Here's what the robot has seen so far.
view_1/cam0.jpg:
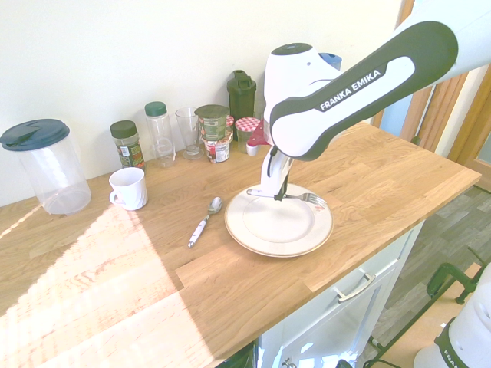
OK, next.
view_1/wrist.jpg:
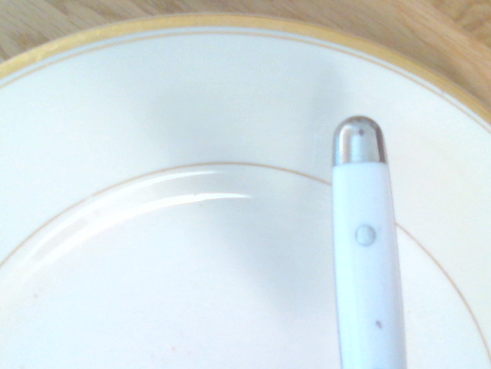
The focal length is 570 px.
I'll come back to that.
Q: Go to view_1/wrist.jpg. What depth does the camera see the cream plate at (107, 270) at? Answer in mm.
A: Approximately 184 mm.
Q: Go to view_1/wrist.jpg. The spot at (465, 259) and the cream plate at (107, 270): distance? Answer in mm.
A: About 113 mm.
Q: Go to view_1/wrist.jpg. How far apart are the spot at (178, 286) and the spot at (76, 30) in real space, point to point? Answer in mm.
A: Roughly 91 mm in a straight line.
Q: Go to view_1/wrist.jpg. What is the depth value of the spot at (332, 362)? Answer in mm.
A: 187 mm.
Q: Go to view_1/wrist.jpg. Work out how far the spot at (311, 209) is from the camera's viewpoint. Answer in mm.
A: That's 190 mm.
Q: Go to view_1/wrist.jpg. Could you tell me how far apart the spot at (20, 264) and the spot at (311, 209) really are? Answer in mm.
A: About 95 mm apart.
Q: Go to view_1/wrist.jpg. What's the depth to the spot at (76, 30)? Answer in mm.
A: Around 190 mm.
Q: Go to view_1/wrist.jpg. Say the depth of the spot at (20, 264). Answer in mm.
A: 180 mm.
